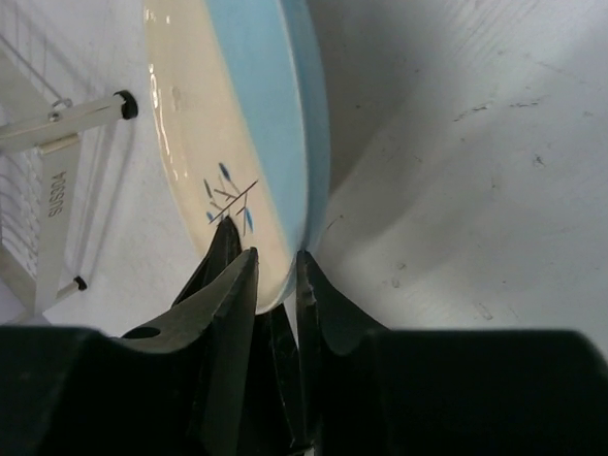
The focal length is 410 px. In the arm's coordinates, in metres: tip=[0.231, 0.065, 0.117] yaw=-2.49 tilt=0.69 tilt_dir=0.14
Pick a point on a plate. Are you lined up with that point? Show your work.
Plate: at (238, 100)
Where the gripper would land if it went straight down: (306, 234)
Error right in the image ≈ -0.043 m
Error up in the image ≈ 0.044 m
Image right, in the arm's axes = (cos(yaw), sin(yaw)) = (cos(-2.49), sin(-2.49)) = (-0.795, -0.606)
Image up, in the arm's axes = (-sin(yaw), cos(yaw)) = (0.606, -0.795)
Move = error right × image right + error up × image up = -0.043 × (-0.795, -0.606) + 0.044 × (0.606, -0.795) = (0.061, -0.009) m
New position = tip + move = (0.231, 0.065) + (0.061, -0.009) = (0.292, 0.056) m
Length of the move = √(0.061² + (-0.009)²) = 0.062 m
Lined up (within 0.02 m)? 0.062 ≥ 0.02, so no
